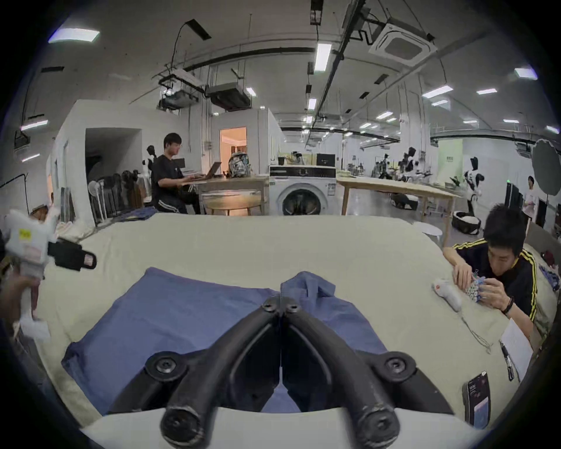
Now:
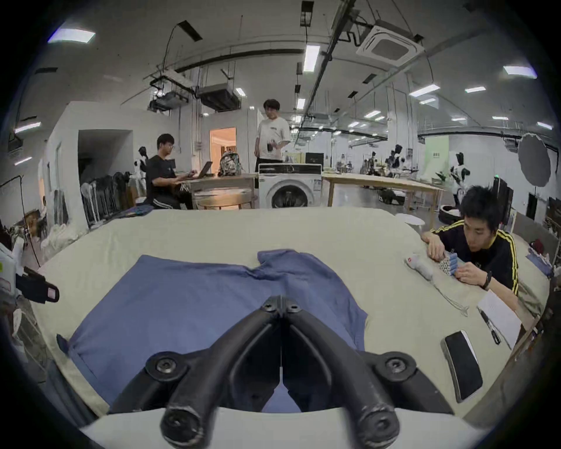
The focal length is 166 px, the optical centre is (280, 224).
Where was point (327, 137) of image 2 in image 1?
[339, 138]
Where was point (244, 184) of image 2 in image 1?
[253, 186]
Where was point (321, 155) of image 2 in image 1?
[332, 157]
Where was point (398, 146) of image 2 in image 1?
[412, 149]
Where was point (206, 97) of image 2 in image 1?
[216, 96]
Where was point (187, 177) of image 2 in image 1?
[195, 178]
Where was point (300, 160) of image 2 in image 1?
[311, 162]
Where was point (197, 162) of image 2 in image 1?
[207, 161]
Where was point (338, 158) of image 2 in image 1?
[349, 159]
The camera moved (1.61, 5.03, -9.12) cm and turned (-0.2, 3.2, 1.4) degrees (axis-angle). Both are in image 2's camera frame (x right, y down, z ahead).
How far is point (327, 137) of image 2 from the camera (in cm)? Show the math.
Match in image 1: (339, 138)
Lens distortion: too large to triangulate
Depth by eye: about 748.5 cm
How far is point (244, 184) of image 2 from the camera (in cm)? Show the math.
Match in image 1: (253, 186)
Lens distortion: small
With the camera's turn undone = (253, 186) rotated by (0.2, -3.2, -1.4) degrees = (242, 186)
Shift in x = 242 - 244 = -2 px, too small to triangulate
Depth by eye: about 165.7 cm
